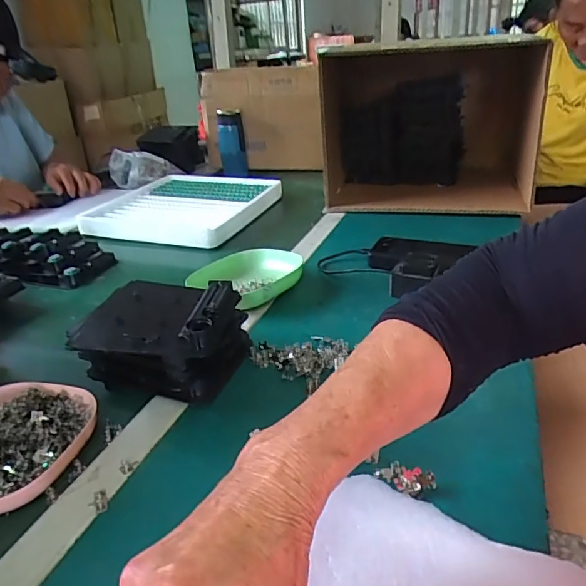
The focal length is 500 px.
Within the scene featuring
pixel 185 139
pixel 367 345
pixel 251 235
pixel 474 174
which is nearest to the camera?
pixel 367 345

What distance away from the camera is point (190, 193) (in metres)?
1.049

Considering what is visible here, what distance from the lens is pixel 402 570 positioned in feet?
0.989

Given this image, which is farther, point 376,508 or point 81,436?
point 81,436

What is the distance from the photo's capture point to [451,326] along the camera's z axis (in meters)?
0.297

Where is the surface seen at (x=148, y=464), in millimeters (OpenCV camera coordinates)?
(-116, 137, 401)

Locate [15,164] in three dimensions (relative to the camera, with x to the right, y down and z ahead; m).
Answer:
(-0.610, -0.281, 1.099)

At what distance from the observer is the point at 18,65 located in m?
0.930

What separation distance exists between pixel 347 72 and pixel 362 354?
760 millimetres

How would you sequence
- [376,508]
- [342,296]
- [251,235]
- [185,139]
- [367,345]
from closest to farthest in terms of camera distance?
1. [367,345]
2. [376,508]
3. [342,296]
4. [251,235]
5. [185,139]

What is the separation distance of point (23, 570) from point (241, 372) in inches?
9.37

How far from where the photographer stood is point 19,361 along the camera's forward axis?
1.801 feet

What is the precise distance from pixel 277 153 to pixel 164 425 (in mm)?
914

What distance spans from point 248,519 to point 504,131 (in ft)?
3.434

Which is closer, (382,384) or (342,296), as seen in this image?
(382,384)

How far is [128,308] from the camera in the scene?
19.18 inches

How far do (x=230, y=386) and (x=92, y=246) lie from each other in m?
0.433

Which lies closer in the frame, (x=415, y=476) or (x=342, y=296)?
(x=415, y=476)

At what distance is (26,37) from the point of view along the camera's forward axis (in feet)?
6.201

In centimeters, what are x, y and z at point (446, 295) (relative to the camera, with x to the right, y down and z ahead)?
(9.6, 0.2, 31.5)

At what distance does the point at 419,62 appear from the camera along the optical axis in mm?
1017

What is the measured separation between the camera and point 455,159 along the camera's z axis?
105.7cm

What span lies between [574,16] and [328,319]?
1021 mm
